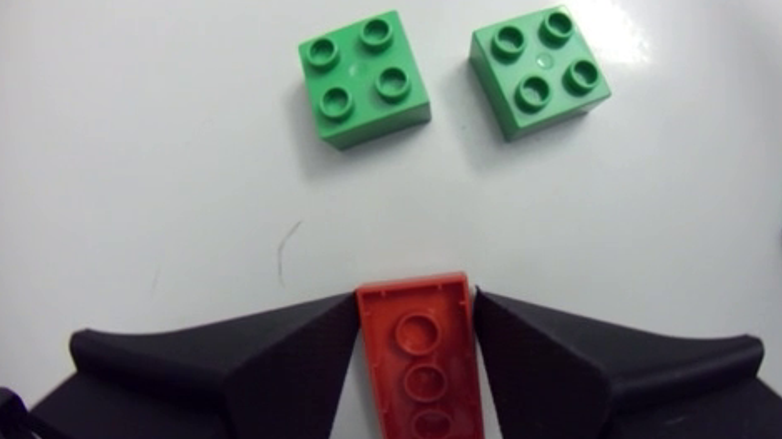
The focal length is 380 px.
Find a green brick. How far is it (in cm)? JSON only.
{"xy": [367, 92], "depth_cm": 9.9}
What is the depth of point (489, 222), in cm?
11.4
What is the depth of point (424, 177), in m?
0.116
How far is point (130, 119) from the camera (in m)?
0.127
